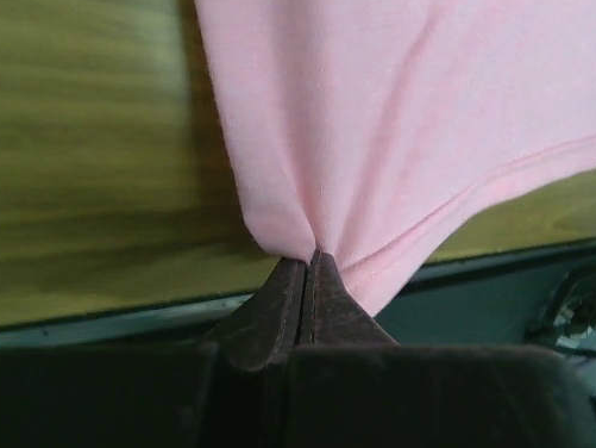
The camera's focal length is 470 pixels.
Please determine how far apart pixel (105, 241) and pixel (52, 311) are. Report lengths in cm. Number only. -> 3
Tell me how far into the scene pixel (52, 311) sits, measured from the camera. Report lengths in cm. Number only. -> 14
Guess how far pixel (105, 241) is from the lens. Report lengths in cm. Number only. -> 14
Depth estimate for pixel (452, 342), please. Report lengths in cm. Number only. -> 29
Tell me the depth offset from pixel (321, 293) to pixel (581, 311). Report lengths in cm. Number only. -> 26
